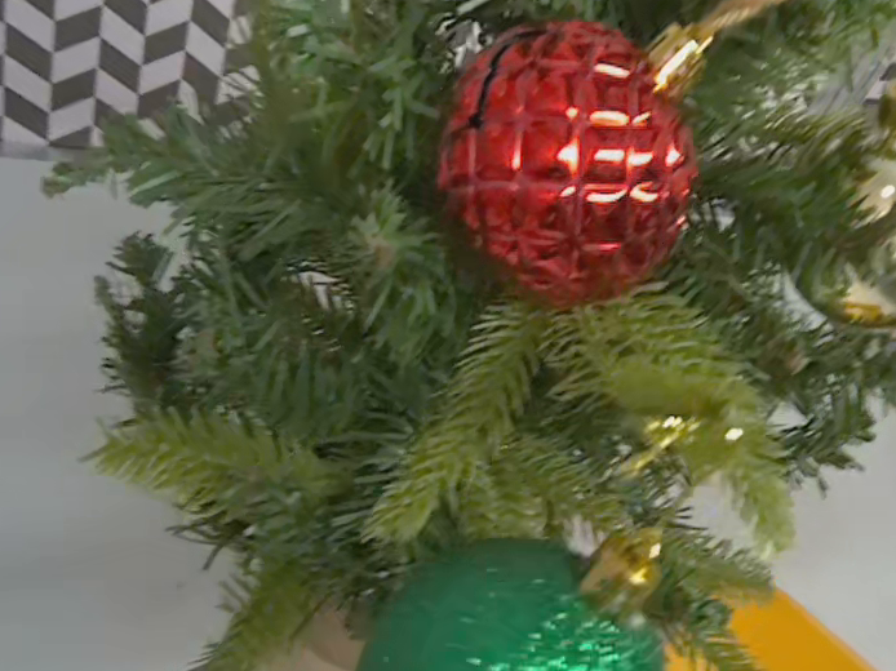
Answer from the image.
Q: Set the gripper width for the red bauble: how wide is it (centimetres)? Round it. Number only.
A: 5
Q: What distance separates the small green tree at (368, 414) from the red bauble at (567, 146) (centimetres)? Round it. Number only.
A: 9
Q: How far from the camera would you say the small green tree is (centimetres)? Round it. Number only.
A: 23
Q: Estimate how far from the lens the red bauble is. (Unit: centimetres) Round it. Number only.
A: 18
